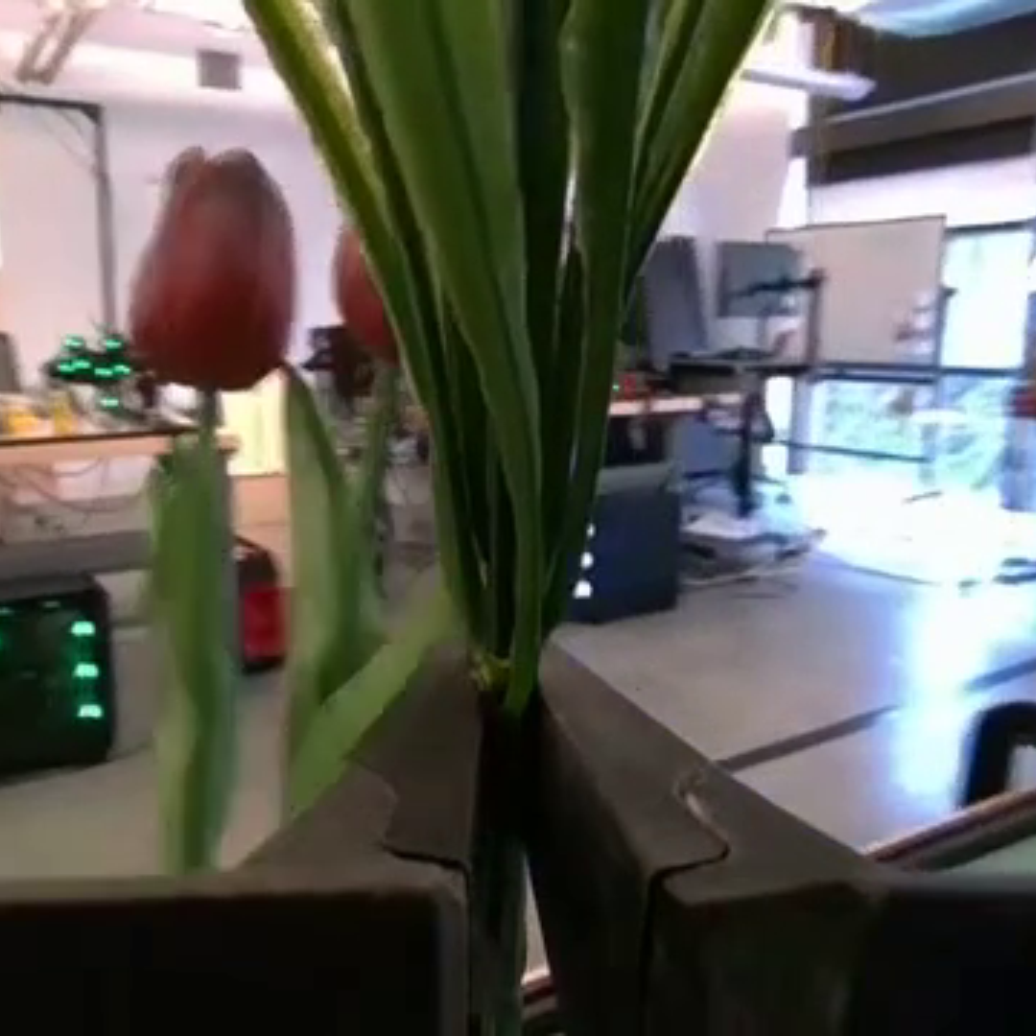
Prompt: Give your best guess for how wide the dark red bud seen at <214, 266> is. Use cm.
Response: 2.9cm.

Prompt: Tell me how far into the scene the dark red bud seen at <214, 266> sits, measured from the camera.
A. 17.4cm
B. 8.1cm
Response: A. 17.4cm

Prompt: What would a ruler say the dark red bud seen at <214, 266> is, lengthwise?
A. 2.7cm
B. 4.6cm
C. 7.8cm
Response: B. 4.6cm

